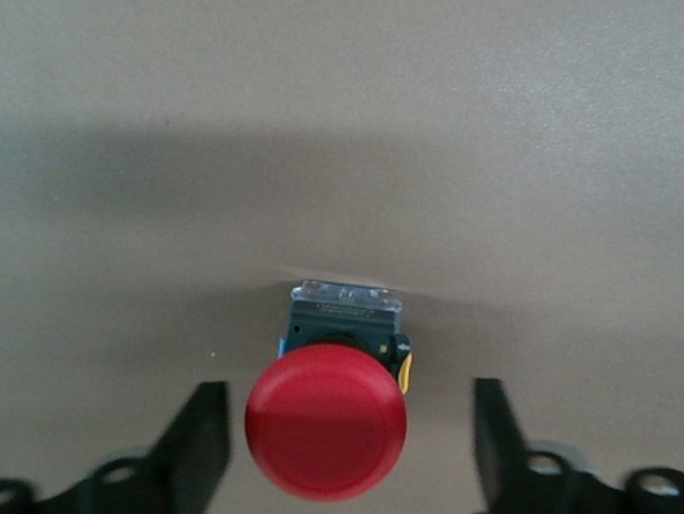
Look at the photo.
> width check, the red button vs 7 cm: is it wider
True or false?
False.
